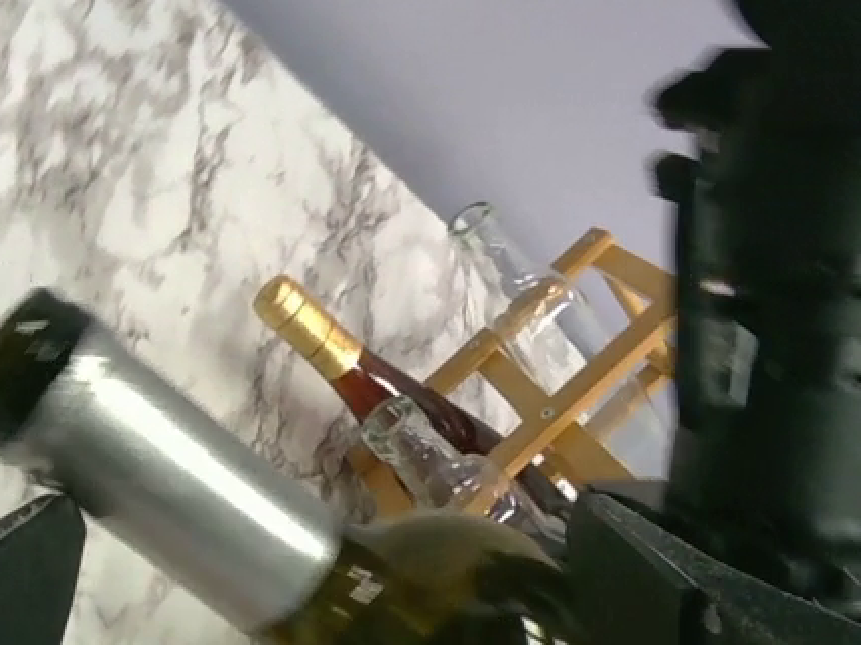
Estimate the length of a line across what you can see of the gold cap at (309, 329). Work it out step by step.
True span: about 6.8 cm
Edges: (263, 286), (352, 368)
Span in the image = sqrt((352 - 263)^2 + (368 - 286)^2) = 121 px
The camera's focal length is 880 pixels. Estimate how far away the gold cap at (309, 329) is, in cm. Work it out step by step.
Depth = focal length * true span / span in the image = 880 * 6.8 / 121 = 49.5 cm
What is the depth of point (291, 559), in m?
0.156
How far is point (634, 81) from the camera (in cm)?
62.0
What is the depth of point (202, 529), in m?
0.148
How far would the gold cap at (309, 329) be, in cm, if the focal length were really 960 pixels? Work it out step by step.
Depth = focal length * true span / span in the image = 960 * 6.8 / 121 = 54.0 cm
